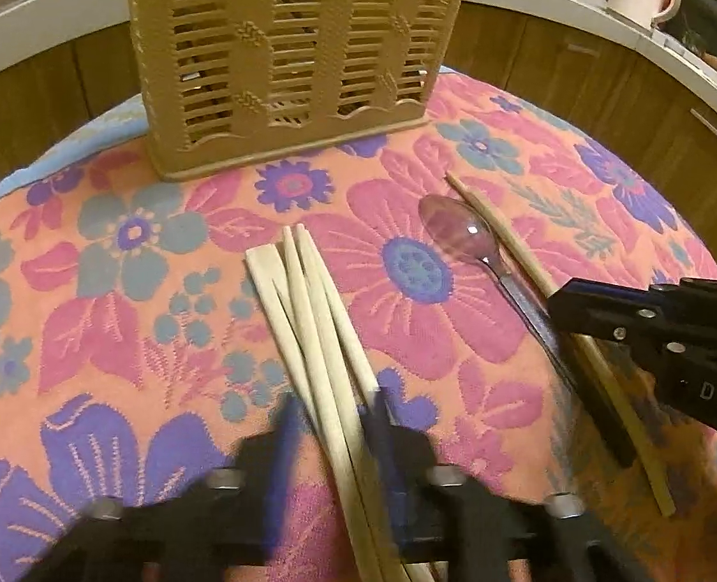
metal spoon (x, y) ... (455, 235)
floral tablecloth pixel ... (83, 280)
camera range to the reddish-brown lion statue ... not in frame
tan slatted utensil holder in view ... YES
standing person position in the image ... standing person not visible
